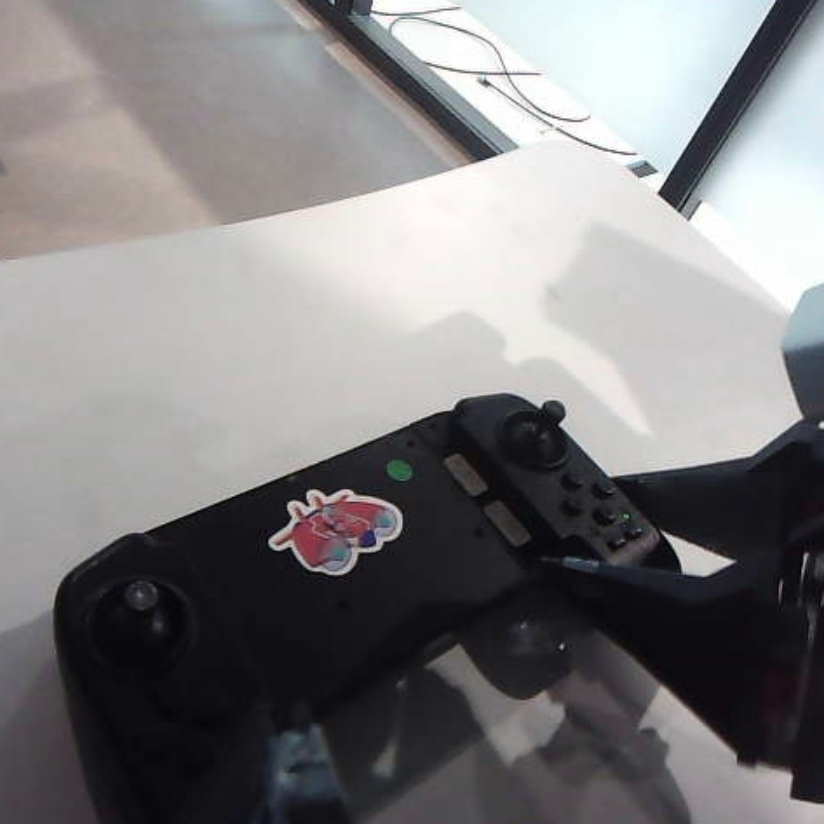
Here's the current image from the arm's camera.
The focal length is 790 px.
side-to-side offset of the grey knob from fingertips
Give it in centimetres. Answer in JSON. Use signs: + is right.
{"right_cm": -5.8}
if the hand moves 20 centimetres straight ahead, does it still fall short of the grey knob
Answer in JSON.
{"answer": false}
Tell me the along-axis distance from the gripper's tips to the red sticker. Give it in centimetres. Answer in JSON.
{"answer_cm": 17.2}
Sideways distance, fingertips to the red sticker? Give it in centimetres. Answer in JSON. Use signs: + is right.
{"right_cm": 0.1}
